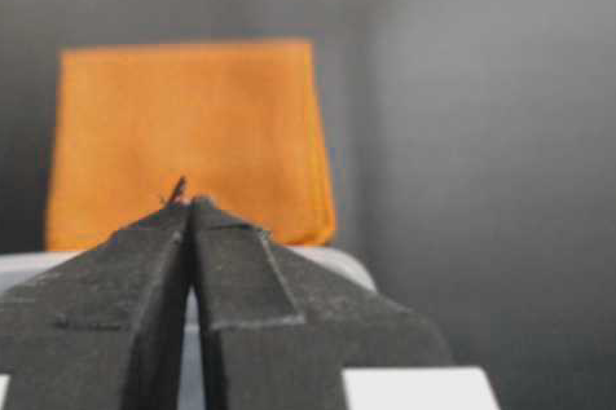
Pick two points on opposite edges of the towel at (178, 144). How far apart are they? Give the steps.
Real span ≈ 15.9 cm
Opposite edges: (55, 146), (323, 142)
Span in the image = sqrt((323 - 55)^2 + (146 - 142)^2) = 268 px
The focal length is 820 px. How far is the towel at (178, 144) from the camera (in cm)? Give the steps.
Depth = focal length * real span / span in the image = 820 * 15.9 / 268 = 48.6 cm
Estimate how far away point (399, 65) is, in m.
0.52
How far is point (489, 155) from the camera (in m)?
0.49
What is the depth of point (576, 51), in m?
0.52
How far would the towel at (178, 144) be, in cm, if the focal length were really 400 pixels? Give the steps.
Depth = focal length * real span / span in the image = 400 * 15.9 / 268 = 23.7 cm
